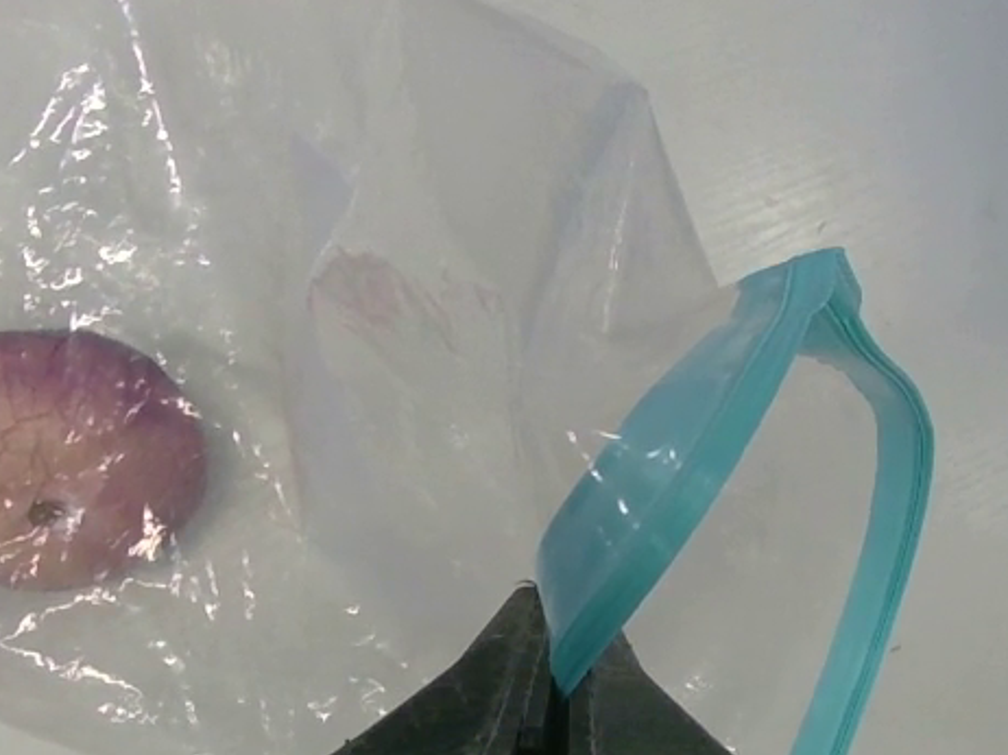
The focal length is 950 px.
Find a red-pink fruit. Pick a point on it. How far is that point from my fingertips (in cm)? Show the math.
Where the fingertips would meet: pixel (569, 609), depth ≈ 14.9 cm
Red-pink fruit: pixel (44, 433), depth ≈ 28.4 cm
Ahead = object depth - fingertip depth = 28.4 - 14.9 = 13.5 cm
Right of the fingertips ≈ -16.3 cm
Down from the fingertips ≈ -3.8 cm
Straight-line distance = √(ahead² + right² + down²) = √(13.5² + (-16.3)² + (-3.8)²) = 21.5 cm
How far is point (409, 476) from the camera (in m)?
0.316
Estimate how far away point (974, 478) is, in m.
0.376
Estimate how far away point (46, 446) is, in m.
0.284
